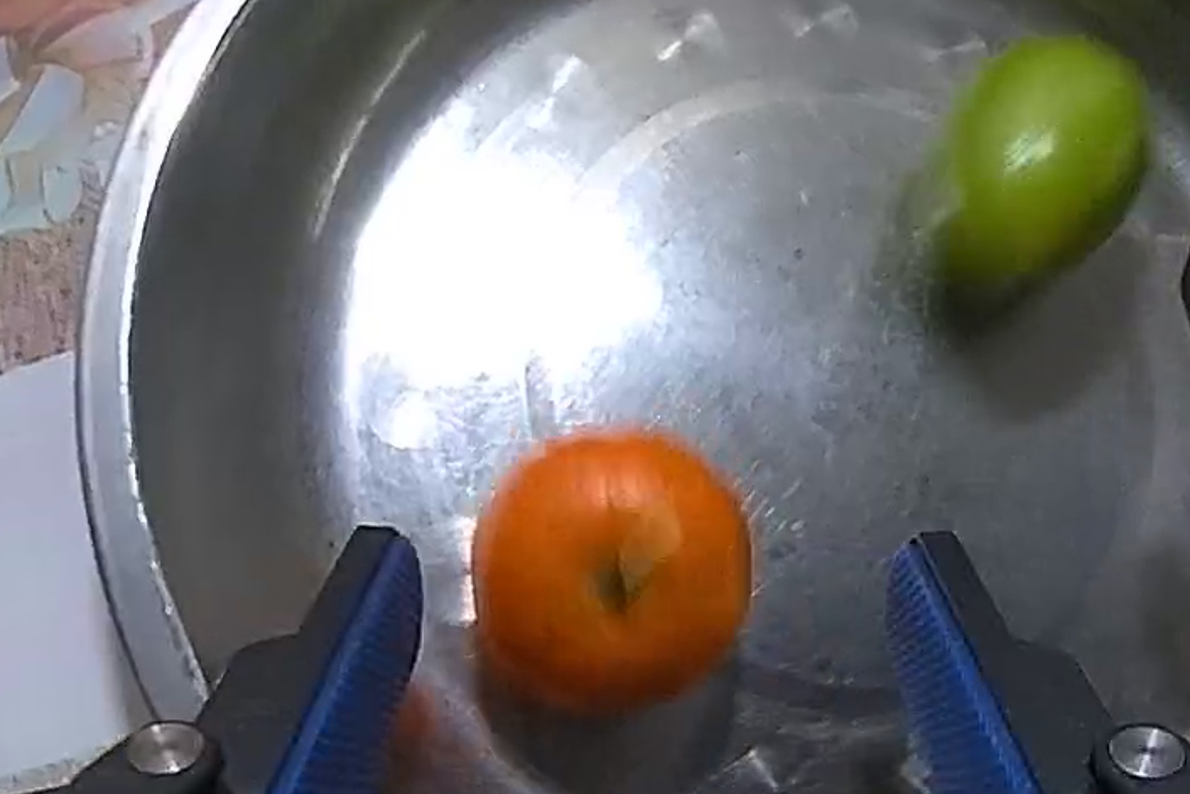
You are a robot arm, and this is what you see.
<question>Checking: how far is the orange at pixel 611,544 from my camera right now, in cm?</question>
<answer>12.3</answer>
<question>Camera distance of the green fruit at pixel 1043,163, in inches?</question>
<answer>6.2</answer>
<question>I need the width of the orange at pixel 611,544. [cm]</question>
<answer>3.5</answer>
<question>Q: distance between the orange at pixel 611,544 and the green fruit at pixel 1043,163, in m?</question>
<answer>0.092</answer>
